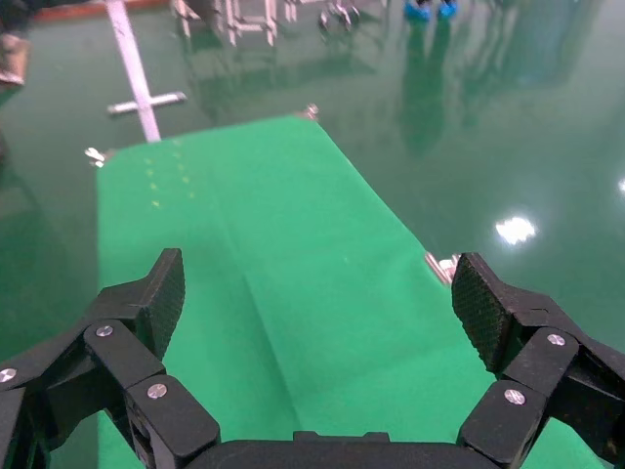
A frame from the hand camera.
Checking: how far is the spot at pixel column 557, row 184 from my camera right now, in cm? Its depth is about 180.9 cm.
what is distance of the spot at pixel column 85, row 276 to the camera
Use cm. It's 150.8 cm away.
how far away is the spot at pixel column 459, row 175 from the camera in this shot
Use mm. Close to 1903 mm.
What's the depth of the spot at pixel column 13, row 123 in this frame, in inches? The spot at pixel column 13, row 123 sits about 94.1 in away.
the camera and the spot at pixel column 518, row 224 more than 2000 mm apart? no
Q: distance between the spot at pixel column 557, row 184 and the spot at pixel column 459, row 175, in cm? Straight line: 38.7 cm.
